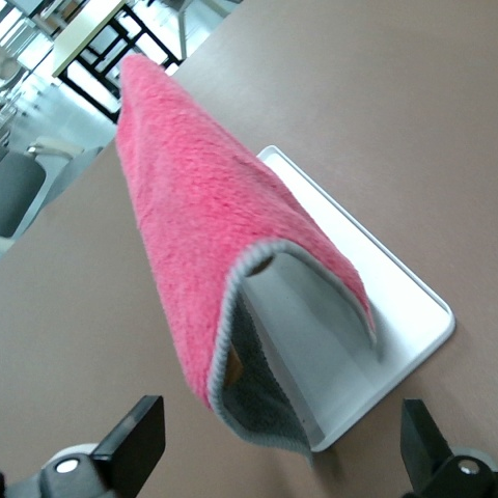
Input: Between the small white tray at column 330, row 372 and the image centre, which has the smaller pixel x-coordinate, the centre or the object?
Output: the centre
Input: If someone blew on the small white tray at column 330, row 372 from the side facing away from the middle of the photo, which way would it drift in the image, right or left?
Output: left
